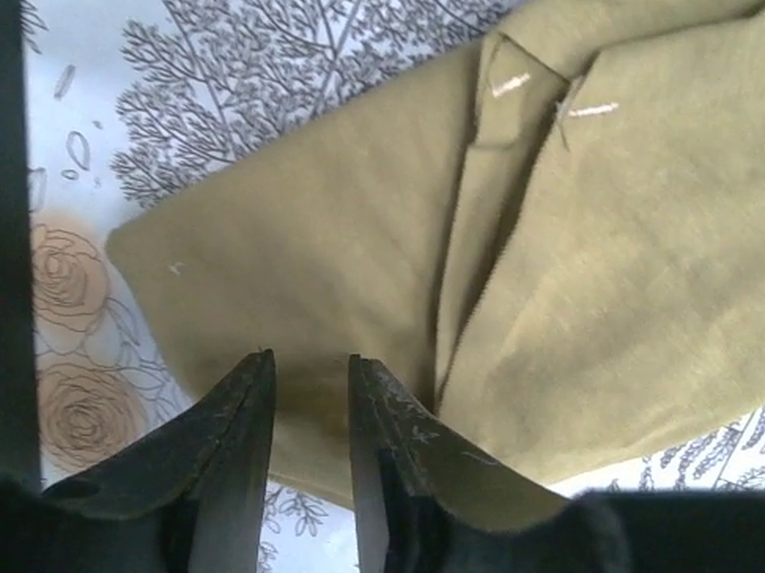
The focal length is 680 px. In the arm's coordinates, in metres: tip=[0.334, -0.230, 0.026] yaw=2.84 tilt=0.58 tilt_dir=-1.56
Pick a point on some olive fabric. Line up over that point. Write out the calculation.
Olive fabric: at (628, 219)
Where the gripper would land: (315, 351)
Offset right in the picture ≈ 0.063 m
Offset up in the picture ≈ 0.036 m
Picture right, in the arm's axes = (cos(yaw), sin(yaw)) = (cos(2.84), sin(2.84)) = (-0.955, 0.297)
Picture up, in the arm's axes = (-sin(yaw), cos(yaw)) = (-0.297, -0.955)
Move = offset right × picture right + offset up × picture up = 0.063 × (-0.955, 0.297) + 0.036 × (-0.297, -0.955) = (-0.071, -0.016) m
Goal = tip + move = (0.334, -0.230) + (-0.071, -0.016) = (0.263, -0.246) m
Distance to move = √((-0.071)² + (-0.016)²) = 0.073 m
Lined up before the move (within 0.02 m)? 0.073 ≥ 0.02, so no
